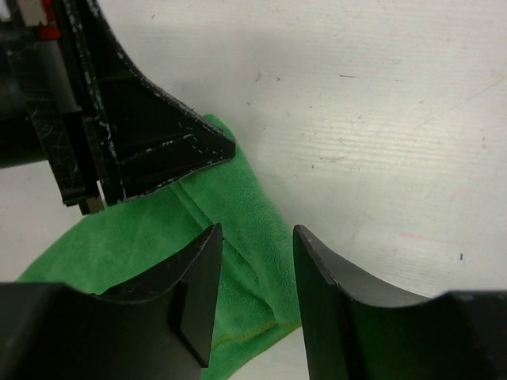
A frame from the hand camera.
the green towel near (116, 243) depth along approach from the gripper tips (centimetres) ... 4.0
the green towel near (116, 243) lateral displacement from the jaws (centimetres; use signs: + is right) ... -10.7
